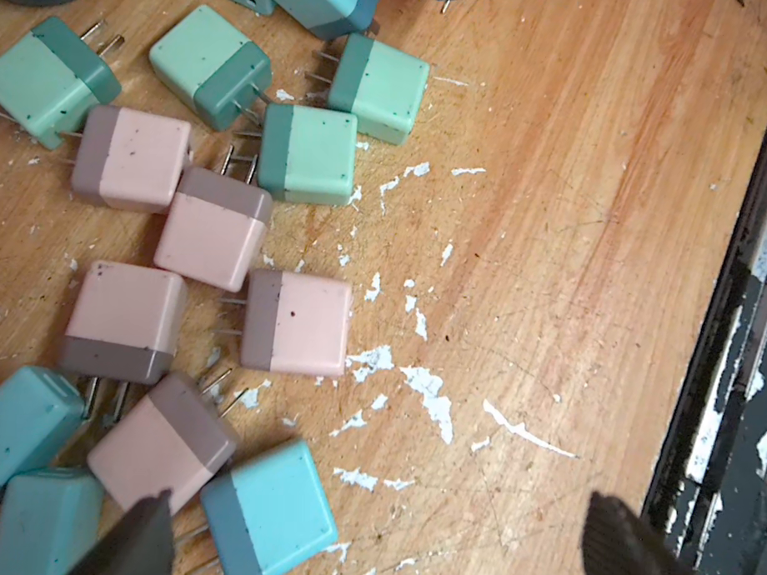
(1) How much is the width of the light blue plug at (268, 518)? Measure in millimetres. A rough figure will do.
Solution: Approximately 45 millimetres.
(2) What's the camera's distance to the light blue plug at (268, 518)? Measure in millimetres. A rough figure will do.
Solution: Approximately 220 millimetres.
